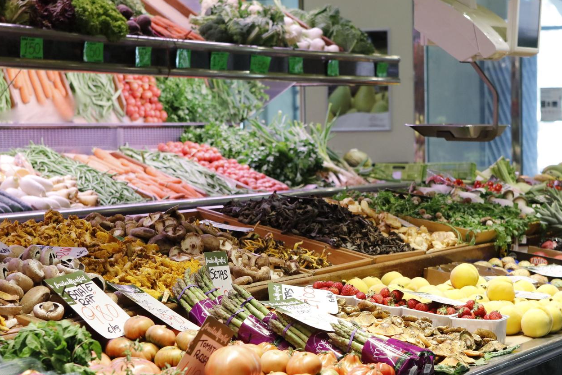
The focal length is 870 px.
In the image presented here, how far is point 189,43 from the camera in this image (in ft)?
15.5

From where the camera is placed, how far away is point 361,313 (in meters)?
3.38

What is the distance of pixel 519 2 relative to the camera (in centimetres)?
460

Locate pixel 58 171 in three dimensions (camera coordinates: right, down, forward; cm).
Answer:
(-136, -9, 539)

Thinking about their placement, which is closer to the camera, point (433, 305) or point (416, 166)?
point (433, 305)

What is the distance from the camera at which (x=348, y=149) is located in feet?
38.3

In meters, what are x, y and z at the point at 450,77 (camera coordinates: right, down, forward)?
(2.24, -1.45, 11.44)

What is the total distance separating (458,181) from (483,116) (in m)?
5.53

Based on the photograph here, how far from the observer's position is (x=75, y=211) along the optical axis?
455 centimetres

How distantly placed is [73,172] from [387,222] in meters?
1.94

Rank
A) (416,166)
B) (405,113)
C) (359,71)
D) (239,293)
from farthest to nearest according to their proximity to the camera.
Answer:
(405,113), (416,166), (359,71), (239,293)

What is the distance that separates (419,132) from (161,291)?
192 centimetres

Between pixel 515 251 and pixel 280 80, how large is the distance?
1.77 metres

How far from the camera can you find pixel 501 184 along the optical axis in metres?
6.34

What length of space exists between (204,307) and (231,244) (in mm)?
1052

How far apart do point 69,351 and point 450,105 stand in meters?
9.62

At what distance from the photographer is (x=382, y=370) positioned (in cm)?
269

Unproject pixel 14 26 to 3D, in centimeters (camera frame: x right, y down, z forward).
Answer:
(-117, -71, 391)

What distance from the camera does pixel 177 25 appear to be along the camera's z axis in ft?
19.2

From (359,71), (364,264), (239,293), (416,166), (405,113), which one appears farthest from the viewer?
(405,113)

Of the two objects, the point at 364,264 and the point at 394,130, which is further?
the point at 394,130

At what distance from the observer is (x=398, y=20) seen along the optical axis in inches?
442

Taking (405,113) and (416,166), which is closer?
(416,166)
